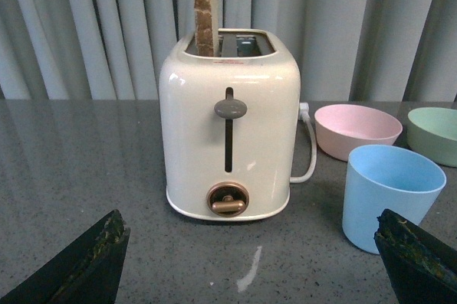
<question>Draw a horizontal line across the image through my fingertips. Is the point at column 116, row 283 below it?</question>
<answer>Yes.</answer>
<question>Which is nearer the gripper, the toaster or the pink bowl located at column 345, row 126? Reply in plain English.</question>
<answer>It would be the toaster.</answer>
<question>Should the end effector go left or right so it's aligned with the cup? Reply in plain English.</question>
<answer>The cup? right.</answer>
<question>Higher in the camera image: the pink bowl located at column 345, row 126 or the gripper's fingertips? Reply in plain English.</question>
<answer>In the camera image, the pink bowl located at column 345, row 126 appears higher than the gripper's fingertips.</answer>
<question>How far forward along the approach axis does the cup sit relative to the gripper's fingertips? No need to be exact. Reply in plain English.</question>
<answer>It's 168 millimeters.</answer>
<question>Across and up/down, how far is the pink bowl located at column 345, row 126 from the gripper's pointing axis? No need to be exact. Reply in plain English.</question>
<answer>It's 196 millimeters right and 144 millimeters down in the gripper's frame.</answer>
